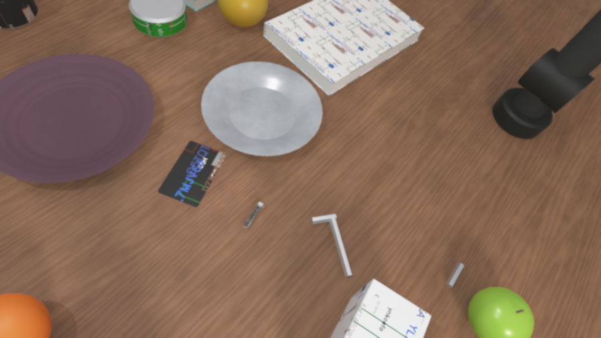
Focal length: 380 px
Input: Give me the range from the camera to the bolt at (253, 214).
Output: Around 47.0 cm
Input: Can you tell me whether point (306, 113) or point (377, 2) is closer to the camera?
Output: Point (306, 113)
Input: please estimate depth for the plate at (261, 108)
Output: Around 56.1 cm
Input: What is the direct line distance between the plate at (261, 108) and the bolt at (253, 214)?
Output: Around 17.1 cm
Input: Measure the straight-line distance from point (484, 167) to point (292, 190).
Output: Around 29.7 cm
